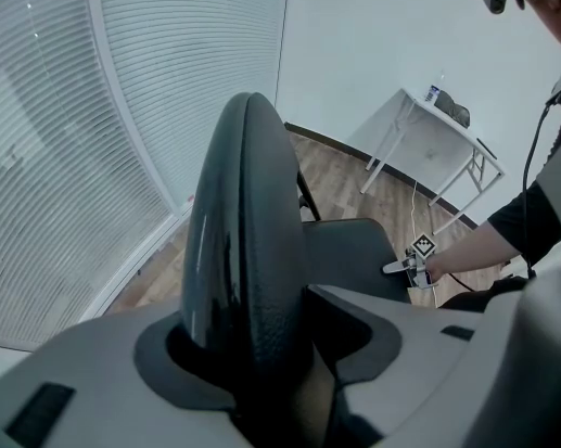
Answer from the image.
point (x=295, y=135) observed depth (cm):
158
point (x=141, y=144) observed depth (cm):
45
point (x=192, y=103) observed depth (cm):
55
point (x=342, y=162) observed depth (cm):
143
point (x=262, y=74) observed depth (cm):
81
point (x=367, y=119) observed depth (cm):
117
